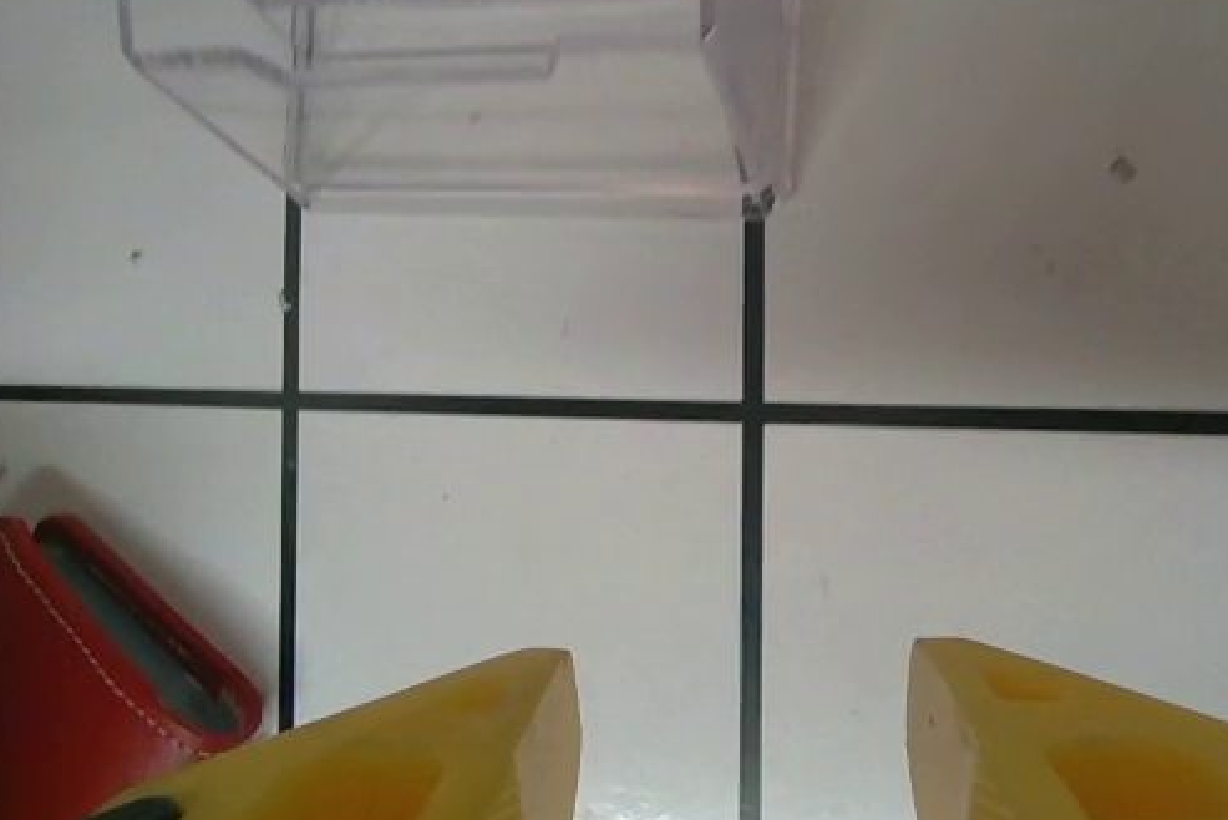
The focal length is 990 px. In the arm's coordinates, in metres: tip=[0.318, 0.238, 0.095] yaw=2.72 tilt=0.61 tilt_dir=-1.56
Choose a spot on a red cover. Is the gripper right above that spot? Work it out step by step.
Red cover: at (41, 721)
Spot straight below the gripper: (871, 566)
Gap right in the picture ≈ -0.167 m
Gap up in the picture ≈ -0.032 m
Picture right, in the arm's axes = (cos(yaw), sin(yaw)) = (cos(2.72), sin(2.72)) = (-0.912, 0.409)
Picture up, in the arm's axes = (-sin(yaw), cos(yaw)) = (-0.409, -0.912)
Move = gap right · picture right + gap up · picture up = -0.167 · (-0.912, 0.409) + (-0.032) · (-0.409, -0.912) = (0.165, -0.039) m
Goal = tip + move = (0.318, 0.238) + (0.165, -0.039) = (0.483, 0.199) m
Length of the move = √(0.165² + (-0.039)²) = 0.170 m
Lined up (within 0.02 m)? 0.170 ≥ 0.02, so no
